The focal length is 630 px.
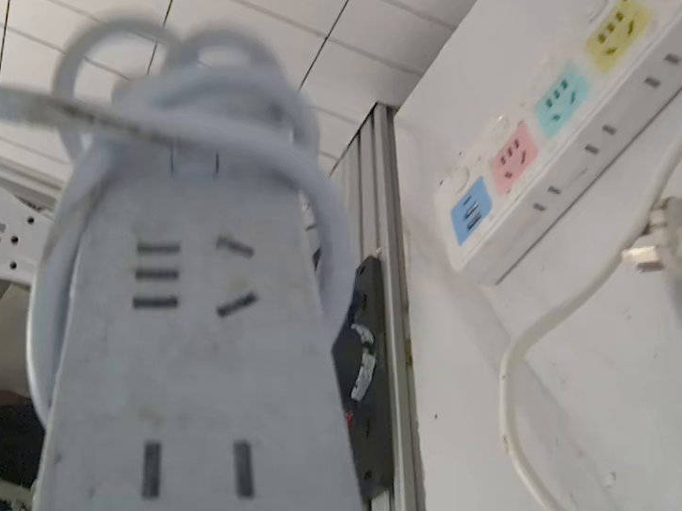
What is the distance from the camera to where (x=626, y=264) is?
356 mm

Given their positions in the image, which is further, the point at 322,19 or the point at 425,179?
the point at 322,19

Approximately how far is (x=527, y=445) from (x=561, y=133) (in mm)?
159

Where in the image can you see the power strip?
(184, 452)

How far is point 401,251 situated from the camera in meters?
0.578

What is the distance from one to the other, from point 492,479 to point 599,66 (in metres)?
0.221

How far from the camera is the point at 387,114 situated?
72.1cm

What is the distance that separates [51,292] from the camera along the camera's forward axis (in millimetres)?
121

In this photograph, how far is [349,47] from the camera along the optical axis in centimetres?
67.4

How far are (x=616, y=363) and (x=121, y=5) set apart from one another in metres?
0.538

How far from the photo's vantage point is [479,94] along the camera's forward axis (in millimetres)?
542

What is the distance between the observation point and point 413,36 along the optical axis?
668mm

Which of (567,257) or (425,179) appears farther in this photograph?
(425,179)

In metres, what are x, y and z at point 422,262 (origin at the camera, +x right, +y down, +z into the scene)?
(0.060, 0.003, 0.540)

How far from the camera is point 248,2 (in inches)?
24.76

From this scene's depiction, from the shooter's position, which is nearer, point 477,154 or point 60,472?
point 60,472

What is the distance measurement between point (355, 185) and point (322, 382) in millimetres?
614

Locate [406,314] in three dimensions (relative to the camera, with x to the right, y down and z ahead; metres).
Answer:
(0.046, 0.042, 0.537)
